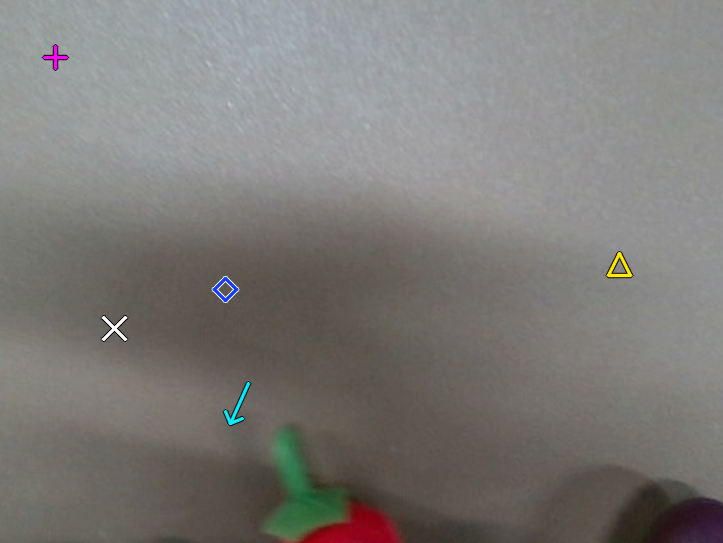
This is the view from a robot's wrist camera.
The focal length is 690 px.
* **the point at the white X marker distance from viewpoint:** 14.3 cm.
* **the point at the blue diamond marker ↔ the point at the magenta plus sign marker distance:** 5.6 cm.
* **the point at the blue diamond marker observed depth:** 14.5 cm.
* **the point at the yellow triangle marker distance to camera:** 15.3 cm.
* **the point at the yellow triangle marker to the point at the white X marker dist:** 11.0 cm.
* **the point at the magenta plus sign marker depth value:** 13.4 cm.
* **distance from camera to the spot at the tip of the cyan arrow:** 14.9 cm.
